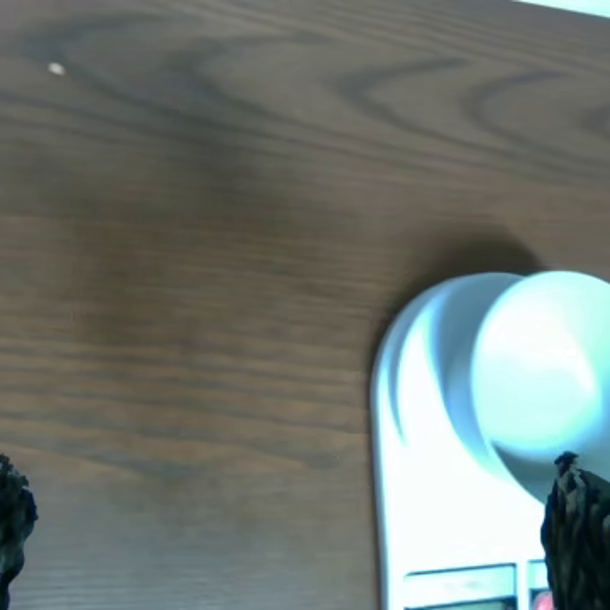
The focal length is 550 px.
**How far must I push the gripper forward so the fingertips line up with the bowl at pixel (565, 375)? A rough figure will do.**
Around 19 cm forward.

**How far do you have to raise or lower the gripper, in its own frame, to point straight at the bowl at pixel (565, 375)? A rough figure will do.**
The up/down offset of the bowl at pixel (565, 375) from the tool axis, in the gripper's frame, is 10 cm down.

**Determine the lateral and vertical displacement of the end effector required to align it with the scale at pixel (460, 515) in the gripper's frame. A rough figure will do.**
Shift 9 cm to the right and 16 cm down.

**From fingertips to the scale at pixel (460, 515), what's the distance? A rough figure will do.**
Approximately 23 cm.

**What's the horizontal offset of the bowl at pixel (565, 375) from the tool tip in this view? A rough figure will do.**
15 cm to the right, more or less.

